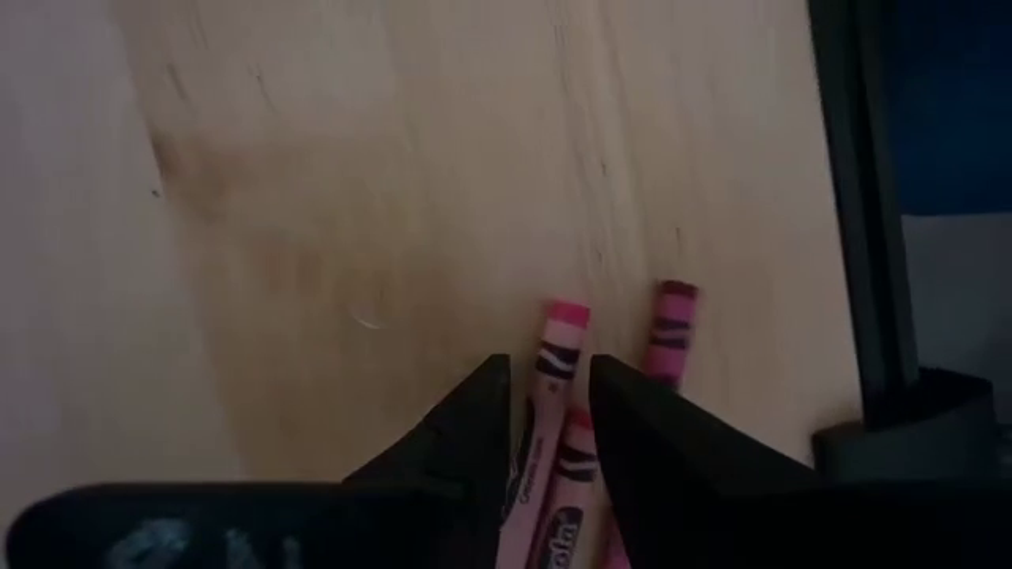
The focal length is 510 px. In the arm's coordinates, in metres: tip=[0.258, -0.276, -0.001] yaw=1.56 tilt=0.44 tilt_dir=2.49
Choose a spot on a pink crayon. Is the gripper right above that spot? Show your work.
Pink crayon: at (557, 339)
Where the gripper would land: (556, 378)
Gap right in the image ≈ 0.000 m
Gap up in the image ≈ 0.008 m
Image right, in the arm's axes = (cos(yaw), sin(yaw)) = (cos(1.56), sin(1.56)) = (0.011, 1.000)
Image up, in the arm's axes = (-sin(yaw), cos(yaw)) = (-1.000, 0.011)
Move = gap right · image right + gap up · image up = 0.000 · (0.011, 1.000) + 0.008 · (-1.000, 0.011) = (-0.008, 0.000) m
Target = tip + move = (0.258, -0.276) + (-0.008, 0.000) = (0.250, -0.276) m
Distance to move = √((-0.008)² + 0.000²) = 0.008 m
Lined up (within 0.02 m)? 0.008 < 0.02, so yes
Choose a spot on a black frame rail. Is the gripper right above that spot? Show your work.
Black frame rail: at (862, 237)
Where the gripper would land: (556, 378)
Gap right in the image ≈ 0.086 m
Gap up in the image ≈ 0.033 m
Image right, in the arm's axes = (cos(yaw), sin(yaw)) = (cos(1.56), sin(1.56)) = (0.011, 1.000)
Image up, in the arm's axes = (-sin(yaw), cos(yaw)) = (-1.000, 0.011)
Move = gap right · image right + gap up · image up = 0.086 · (0.011, 1.000) + 0.033 · (-1.000, 0.011) = (-0.032, 0.086) m
Target = tip + move = (0.258, -0.276) + (-0.032, 0.086) = (0.226, -0.190) m
Distance to move = √((-0.032)² + 0.086²) = 0.092 m
Lined up (within 0.02 m)? 0.092 ≥ 0.02, so no
